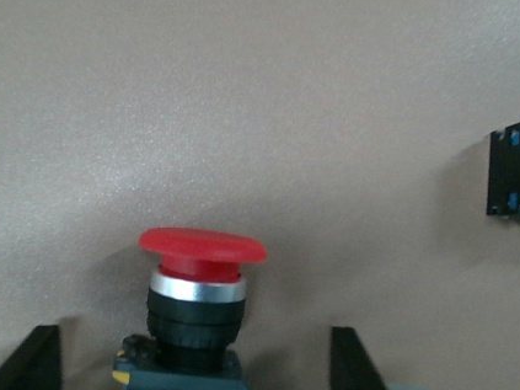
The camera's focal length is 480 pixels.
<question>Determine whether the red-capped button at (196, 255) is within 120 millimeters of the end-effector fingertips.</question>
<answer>yep</answer>
